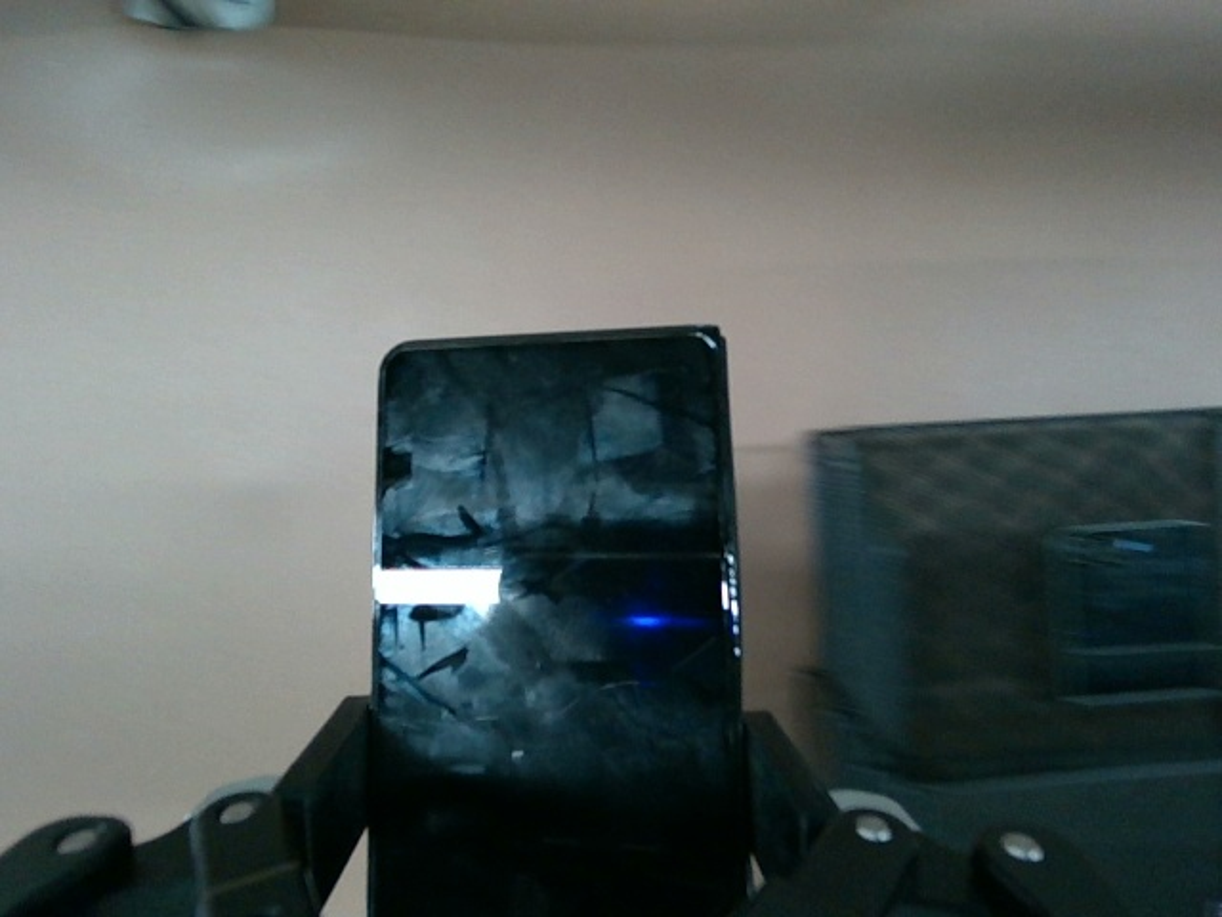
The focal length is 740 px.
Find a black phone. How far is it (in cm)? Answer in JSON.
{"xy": [558, 772], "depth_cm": 14.1}
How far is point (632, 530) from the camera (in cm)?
14.4
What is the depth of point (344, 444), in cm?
42.1
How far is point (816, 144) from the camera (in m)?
0.425
